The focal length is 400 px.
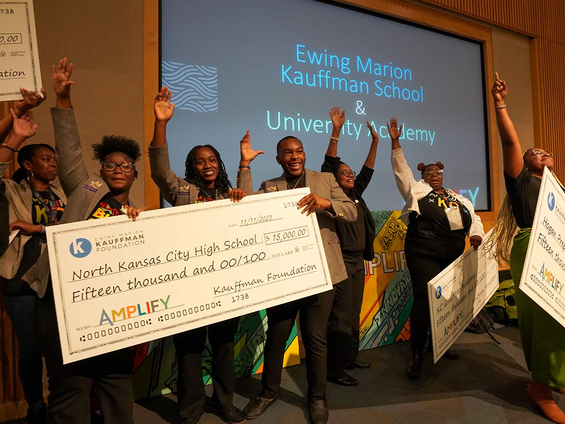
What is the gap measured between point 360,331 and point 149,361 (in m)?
1.59

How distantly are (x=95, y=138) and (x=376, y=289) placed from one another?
2385 millimetres

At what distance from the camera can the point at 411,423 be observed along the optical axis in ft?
6.66

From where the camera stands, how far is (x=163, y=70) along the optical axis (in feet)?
9.95

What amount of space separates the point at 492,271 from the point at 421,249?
63 centimetres

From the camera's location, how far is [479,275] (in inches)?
105

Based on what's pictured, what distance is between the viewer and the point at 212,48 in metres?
3.18

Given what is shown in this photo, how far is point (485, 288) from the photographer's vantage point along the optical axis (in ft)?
9.05

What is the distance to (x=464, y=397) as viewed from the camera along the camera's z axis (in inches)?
89.9

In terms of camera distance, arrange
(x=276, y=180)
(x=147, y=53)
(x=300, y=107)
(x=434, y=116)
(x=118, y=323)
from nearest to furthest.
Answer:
(x=118, y=323) → (x=276, y=180) → (x=147, y=53) → (x=300, y=107) → (x=434, y=116)

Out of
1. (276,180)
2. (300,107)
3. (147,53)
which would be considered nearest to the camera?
(276,180)

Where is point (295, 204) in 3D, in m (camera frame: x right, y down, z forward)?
(0.07, -0.04, 1.97)

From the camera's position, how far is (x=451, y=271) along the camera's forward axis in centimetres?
242

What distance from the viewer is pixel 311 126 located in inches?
140

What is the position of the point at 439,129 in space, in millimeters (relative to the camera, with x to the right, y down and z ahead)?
(1753, -923, 4304)

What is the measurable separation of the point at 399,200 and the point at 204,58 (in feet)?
7.44

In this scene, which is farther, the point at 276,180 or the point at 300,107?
the point at 300,107

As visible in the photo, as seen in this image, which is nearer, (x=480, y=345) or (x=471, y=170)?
(x=480, y=345)

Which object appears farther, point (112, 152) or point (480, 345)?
point (480, 345)

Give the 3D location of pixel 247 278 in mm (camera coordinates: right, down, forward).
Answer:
(-159, 305, 1863)

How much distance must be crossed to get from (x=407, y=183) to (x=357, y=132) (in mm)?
1015

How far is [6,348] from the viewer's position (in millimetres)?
2433

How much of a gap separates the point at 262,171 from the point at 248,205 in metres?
1.46
